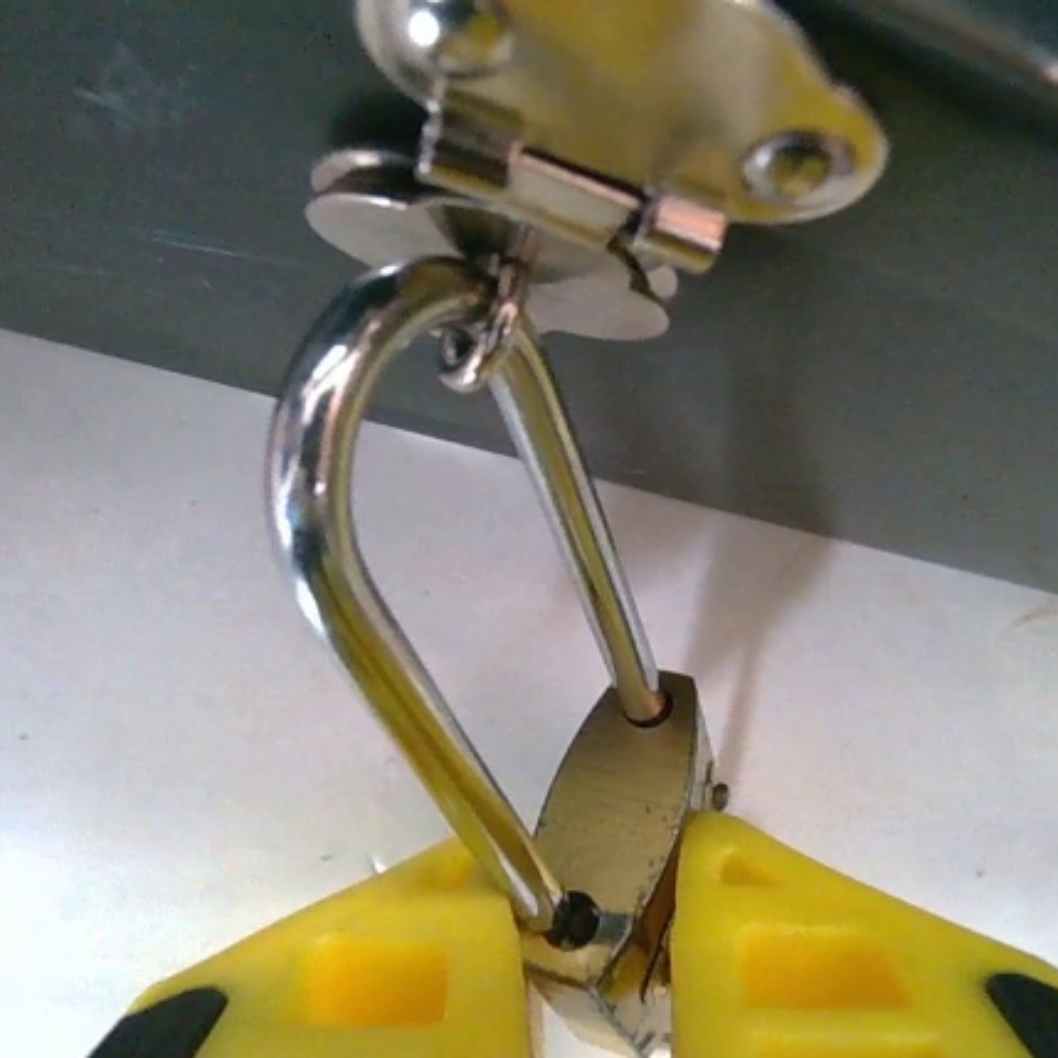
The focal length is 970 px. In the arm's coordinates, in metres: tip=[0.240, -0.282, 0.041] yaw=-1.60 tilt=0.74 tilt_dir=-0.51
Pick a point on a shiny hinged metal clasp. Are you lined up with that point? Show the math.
Shiny hinged metal clasp: at (615, 112)
Going straight down, the gripper lands at: (606, 874)
Offset right in the image ~ -0.018 m
Offset up in the image ~ 0.048 m
Image right, in the arm's axes = (cos(yaw), sin(yaw)) = (cos(-1.60), sin(-1.60)) = (-0.029, -1.000)
Image up, in the arm's axes = (-sin(yaw), cos(yaw)) = (1.000, -0.029)
Move = offset right * image right + offset up * image up = -0.018 * (-0.029, -1.000) + 0.048 * (1.000, -0.029) = (0.049, 0.017) m
Target = tip + move = (0.240, -0.282) + (0.049, 0.017) = (0.289, -0.265) m
Distance to move = sqrt(0.049**2 + 0.017**2) = 0.052 m
Lined up (within 0.02 m)? 0.052 >= 0.02, so no
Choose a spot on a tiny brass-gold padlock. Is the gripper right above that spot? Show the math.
Tiny brass-gold padlock: at (632, 795)
Going straight down, the gripper lands at: (606, 874)
Offset right in the image ~ 0.004 m
Offset up in the image ~ 0.007 m
Image right, in the arm's axes = (cos(yaw), sin(yaw)) = (cos(-1.60), sin(-1.60)) = (-0.029, -1.000)
Image up, in the arm's axes = (-sin(yaw), cos(yaw)) = (1.000, -0.029)
Move = offset right * image right + offset up * image up = 0.004 * (-0.029, -1.000) + 0.007 * (1.000, -0.029) = (0.007, -0.004) m
Target = tip + move = (0.240, -0.282) + (0.007, -0.004) = (0.247, -0.286) m
Distance to move = sqrt(0.007**2 + (-0.004)**2) = 0.008 m
Lined up (within 0.02 m)? 0.008 < 0.02, so yes
